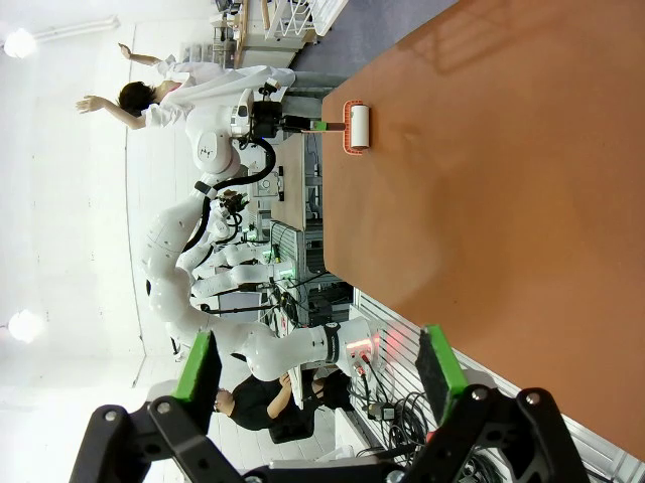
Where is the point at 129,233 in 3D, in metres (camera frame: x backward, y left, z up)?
(-3.409, 2.000, 0.152)

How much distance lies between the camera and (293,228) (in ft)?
7.426

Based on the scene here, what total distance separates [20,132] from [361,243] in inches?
158.84

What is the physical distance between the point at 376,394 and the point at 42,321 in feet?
12.926

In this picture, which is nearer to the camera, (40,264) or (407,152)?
(407,152)

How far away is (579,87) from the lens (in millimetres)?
322

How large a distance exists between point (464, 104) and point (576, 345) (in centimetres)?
40.7

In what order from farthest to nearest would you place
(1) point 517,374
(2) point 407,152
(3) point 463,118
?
(2) point 407,152 → (3) point 463,118 → (1) point 517,374

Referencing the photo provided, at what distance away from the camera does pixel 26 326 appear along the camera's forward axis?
10.241 feet

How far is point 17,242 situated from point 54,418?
191.6 cm

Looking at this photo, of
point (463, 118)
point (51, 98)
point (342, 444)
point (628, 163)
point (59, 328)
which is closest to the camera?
point (628, 163)

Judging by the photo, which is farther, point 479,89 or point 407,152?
point 407,152

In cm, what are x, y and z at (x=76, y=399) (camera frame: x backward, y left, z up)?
(-281.7, 245.7, -150.7)

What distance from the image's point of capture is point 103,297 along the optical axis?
340.4cm

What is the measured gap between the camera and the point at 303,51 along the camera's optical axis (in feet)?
12.621

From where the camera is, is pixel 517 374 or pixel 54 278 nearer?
pixel 517 374

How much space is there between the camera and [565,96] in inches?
13.63

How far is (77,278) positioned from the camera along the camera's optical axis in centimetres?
327.6

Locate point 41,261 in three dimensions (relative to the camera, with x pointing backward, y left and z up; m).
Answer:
(-3.110, 3.036, -0.135)

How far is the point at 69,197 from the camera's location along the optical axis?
3.130m

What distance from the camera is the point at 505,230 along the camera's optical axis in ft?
1.575

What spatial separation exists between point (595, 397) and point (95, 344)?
433.1 cm

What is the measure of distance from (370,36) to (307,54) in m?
1.628
